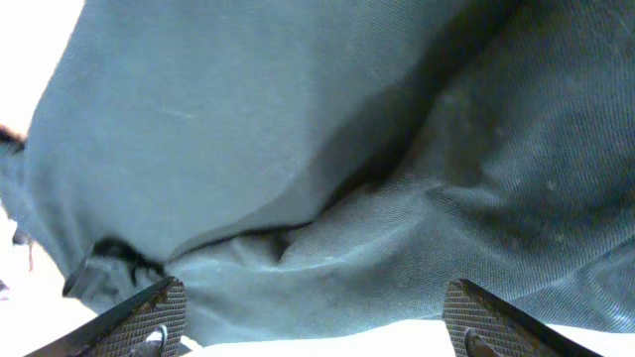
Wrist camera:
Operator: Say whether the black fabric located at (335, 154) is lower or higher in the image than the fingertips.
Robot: higher
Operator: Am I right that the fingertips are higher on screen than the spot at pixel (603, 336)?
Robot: yes
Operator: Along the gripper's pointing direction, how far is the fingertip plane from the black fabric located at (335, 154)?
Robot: 3.0 inches
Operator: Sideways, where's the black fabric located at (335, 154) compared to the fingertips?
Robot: right: 0.4 inches
